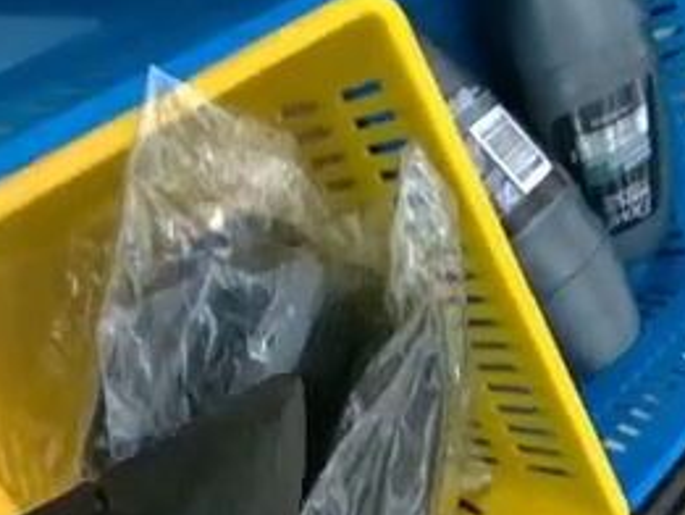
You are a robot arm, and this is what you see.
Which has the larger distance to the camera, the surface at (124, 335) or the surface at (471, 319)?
the surface at (471, 319)
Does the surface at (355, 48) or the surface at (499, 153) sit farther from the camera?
the surface at (499, 153)
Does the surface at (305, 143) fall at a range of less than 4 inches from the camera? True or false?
false
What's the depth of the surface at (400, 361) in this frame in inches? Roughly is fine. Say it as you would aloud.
six inches
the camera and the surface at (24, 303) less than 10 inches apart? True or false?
true
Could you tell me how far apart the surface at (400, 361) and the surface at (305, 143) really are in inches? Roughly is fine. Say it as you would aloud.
three inches
